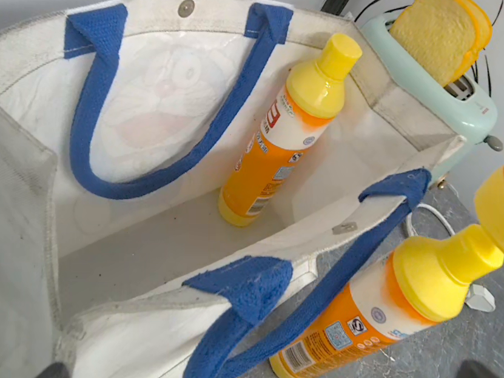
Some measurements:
Prompt: Tell me how wide the yellow squat bottle @ (309,102) is. Report lengths in millimeters.
Response: 50

